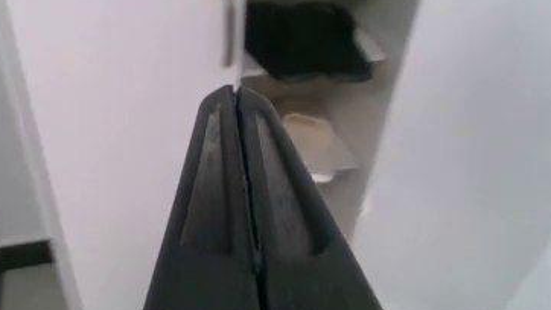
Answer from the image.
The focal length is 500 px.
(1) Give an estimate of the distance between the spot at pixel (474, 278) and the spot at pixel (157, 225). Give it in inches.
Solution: 18.8 inches
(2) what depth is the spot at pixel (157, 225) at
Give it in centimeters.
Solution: 67.9 centimeters
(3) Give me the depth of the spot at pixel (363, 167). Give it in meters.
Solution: 0.808 meters
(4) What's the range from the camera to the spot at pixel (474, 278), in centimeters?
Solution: 82.3 centimeters
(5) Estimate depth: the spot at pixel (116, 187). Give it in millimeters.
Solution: 616 millimeters
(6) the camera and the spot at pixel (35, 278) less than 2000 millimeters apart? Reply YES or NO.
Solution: YES
